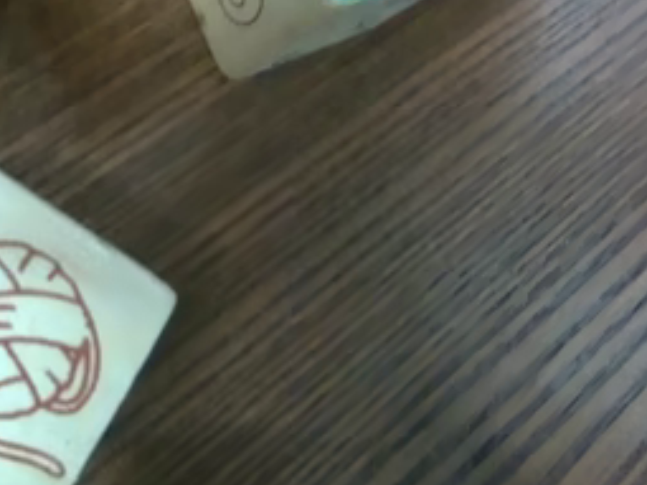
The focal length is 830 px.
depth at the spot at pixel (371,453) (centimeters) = 13.1
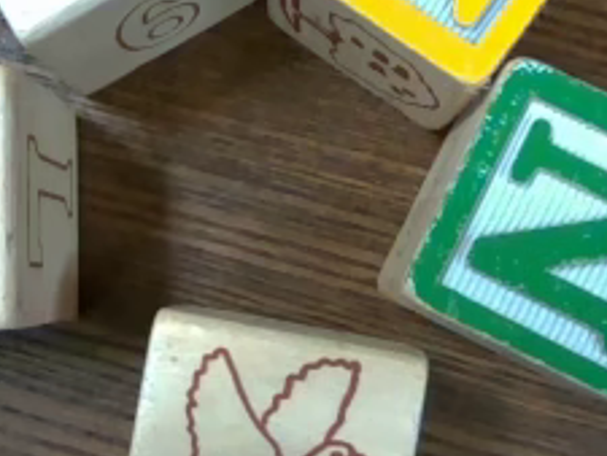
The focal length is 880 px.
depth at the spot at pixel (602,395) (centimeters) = 9.4
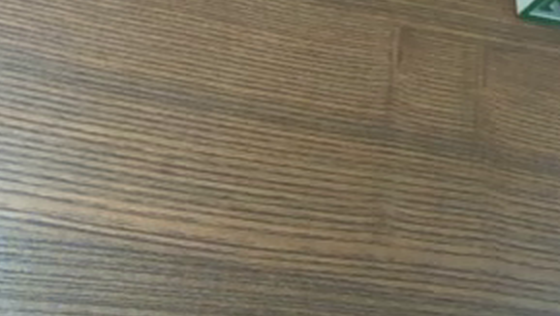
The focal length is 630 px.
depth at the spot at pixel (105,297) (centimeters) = 19.4
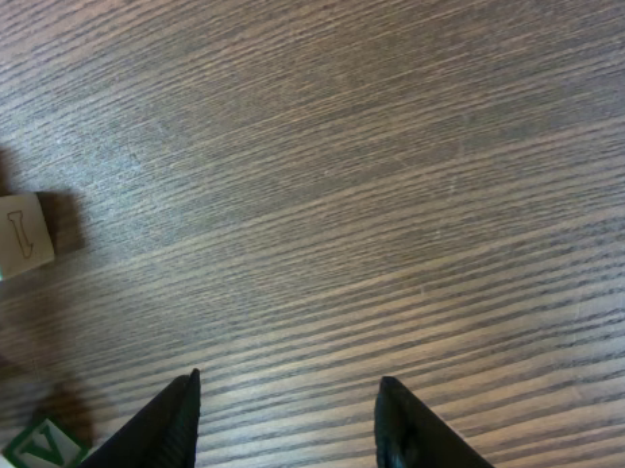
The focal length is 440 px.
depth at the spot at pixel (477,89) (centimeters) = 14.8
